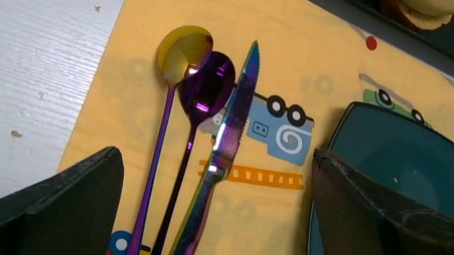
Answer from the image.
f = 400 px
- The yellow placemat at (x=276, y=215) closer than 400 mm to the fingertips? Answer yes or no.
- yes
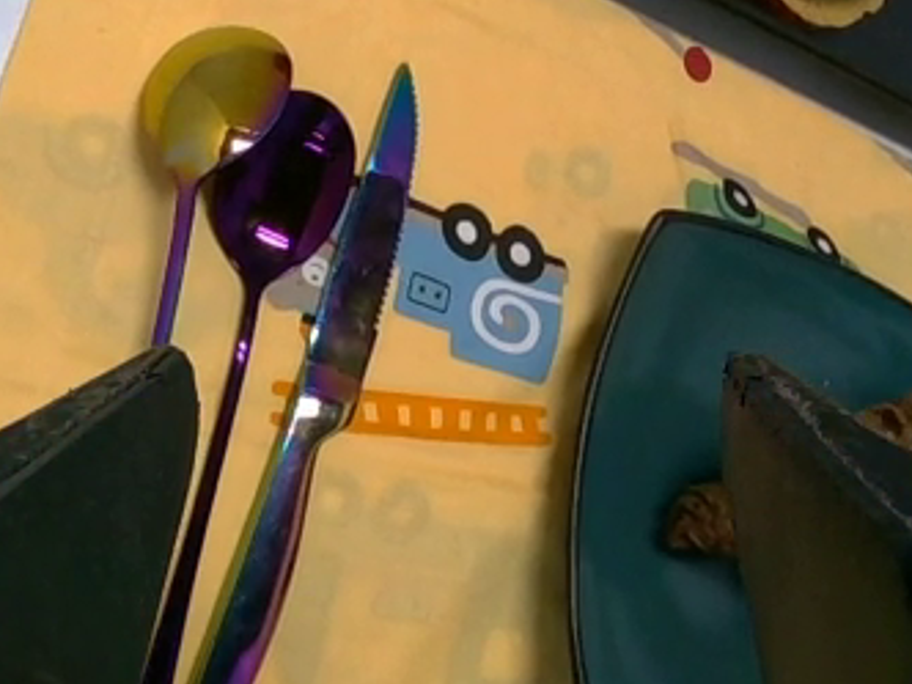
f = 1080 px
- The knife at (x=309, y=410) closer than 300 mm to the fingertips? Answer yes or no.
- yes
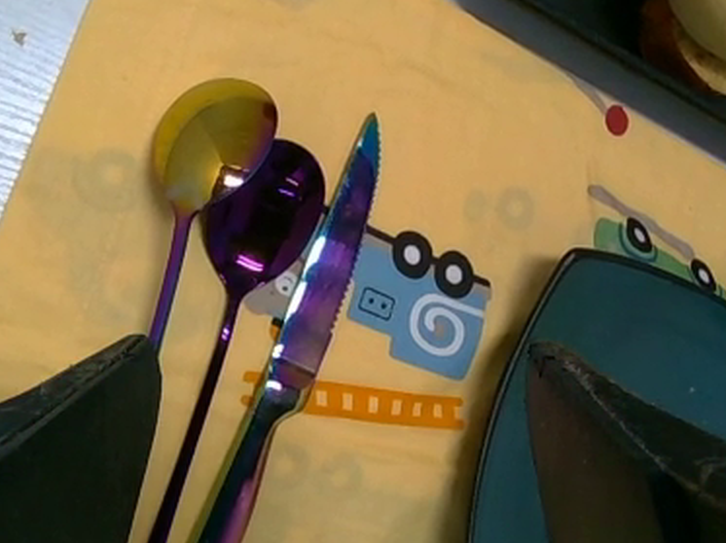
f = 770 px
- The gold spoon at (x=213, y=135) closer than 200 mm to the fingertips? Answer yes or no.
- yes
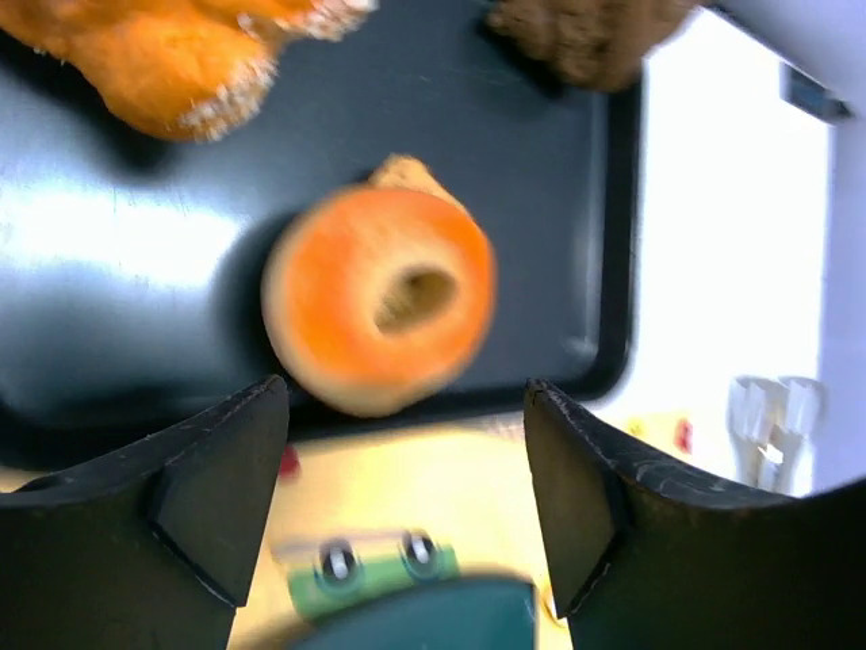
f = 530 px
- The donut closer than 30 mm to the fingertips? Answer yes or no.
- no
